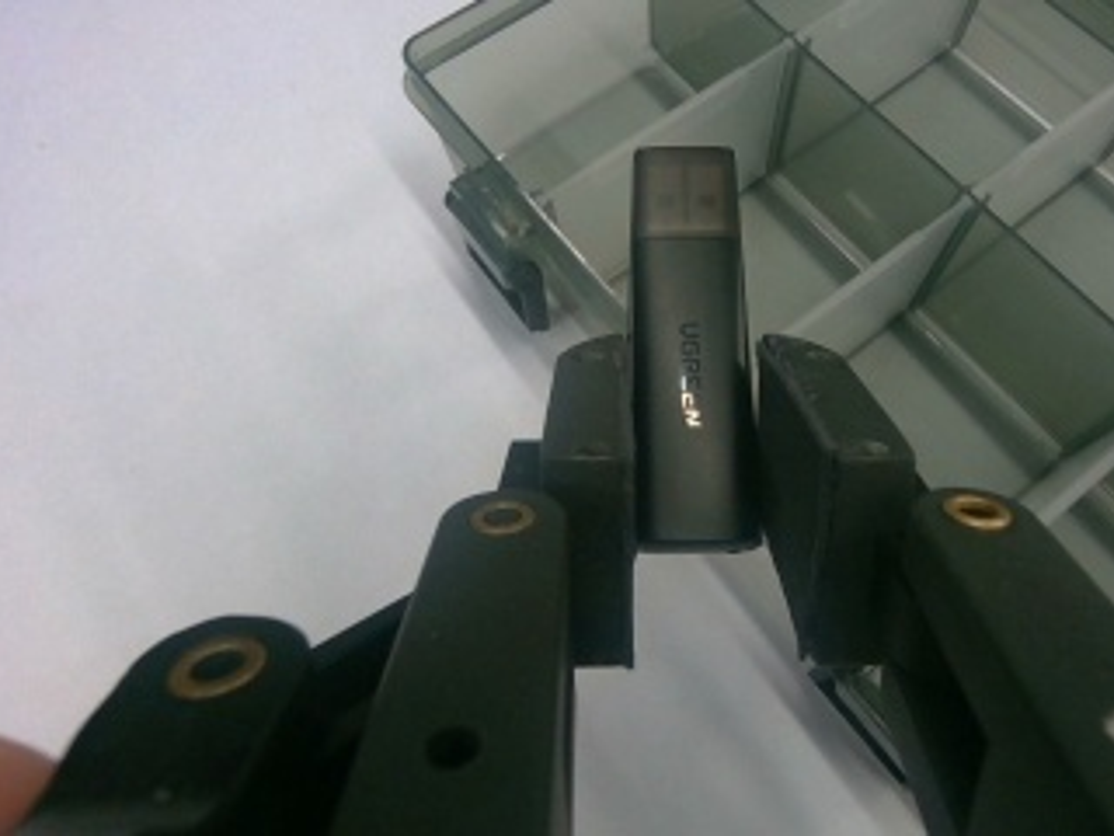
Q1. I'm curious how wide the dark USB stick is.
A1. Approximately 1.5 centimetres

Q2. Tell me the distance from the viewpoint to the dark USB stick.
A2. Approximately 10.3 centimetres

